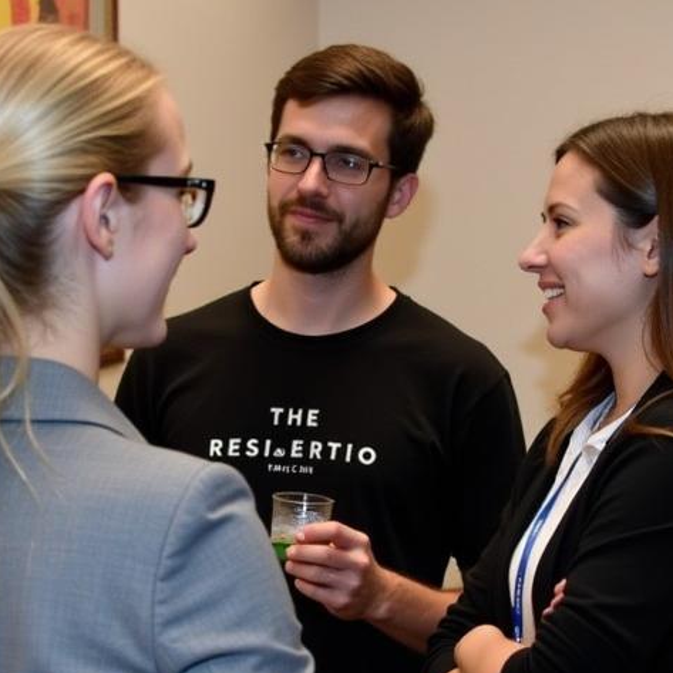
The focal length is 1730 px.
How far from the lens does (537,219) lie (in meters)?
4.98

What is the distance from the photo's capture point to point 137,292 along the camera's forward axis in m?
1.42

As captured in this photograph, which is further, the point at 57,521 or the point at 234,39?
the point at 234,39

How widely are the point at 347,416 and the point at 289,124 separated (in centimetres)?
46

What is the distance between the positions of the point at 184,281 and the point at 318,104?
1.70 metres

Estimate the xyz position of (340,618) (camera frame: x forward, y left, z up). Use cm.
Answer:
(234, -1, -38)

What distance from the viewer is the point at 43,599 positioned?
1.27m

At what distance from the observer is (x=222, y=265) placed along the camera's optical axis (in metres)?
4.51

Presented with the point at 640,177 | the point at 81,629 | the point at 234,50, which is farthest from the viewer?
the point at 234,50

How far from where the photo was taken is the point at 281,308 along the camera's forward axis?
260 centimetres

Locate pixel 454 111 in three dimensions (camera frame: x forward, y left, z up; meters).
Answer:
(5.07, -0.34, 0.65)

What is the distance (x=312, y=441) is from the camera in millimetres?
2482

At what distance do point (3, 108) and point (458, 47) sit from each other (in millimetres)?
3792

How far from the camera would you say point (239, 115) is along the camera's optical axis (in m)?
4.60

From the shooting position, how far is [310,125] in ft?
8.56

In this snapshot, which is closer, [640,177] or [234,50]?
[640,177]

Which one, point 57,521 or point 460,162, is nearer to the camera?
point 57,521

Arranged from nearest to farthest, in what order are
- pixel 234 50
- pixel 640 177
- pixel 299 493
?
pixel 640 177
pixel 299 493
pixel 234 50

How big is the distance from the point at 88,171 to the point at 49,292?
101mm

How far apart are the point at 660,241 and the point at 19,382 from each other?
840 millimetres

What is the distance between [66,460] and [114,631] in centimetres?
14

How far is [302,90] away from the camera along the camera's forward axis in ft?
8.66

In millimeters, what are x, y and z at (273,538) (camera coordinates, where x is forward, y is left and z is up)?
(2167, 79, -254)
